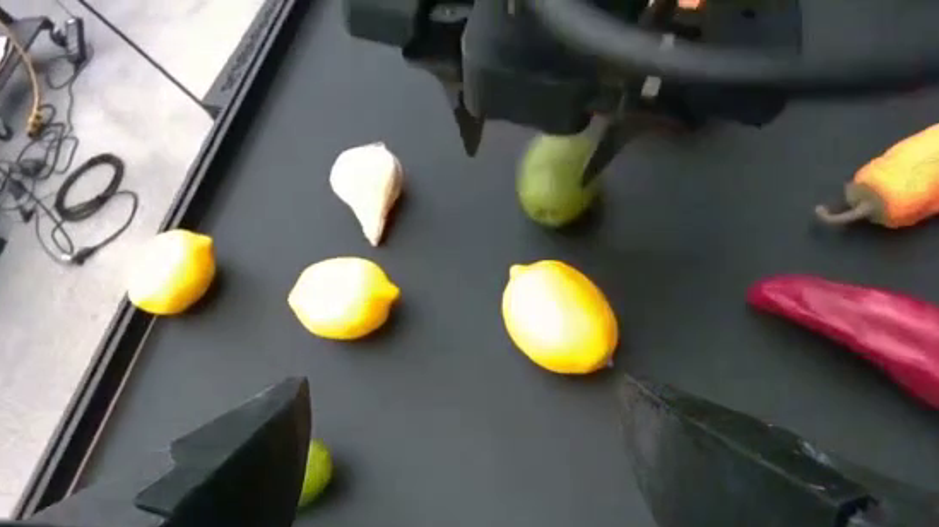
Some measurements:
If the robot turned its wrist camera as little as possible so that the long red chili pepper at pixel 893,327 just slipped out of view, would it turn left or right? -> Left.
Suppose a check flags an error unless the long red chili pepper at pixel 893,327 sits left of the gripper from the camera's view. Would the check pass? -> No.
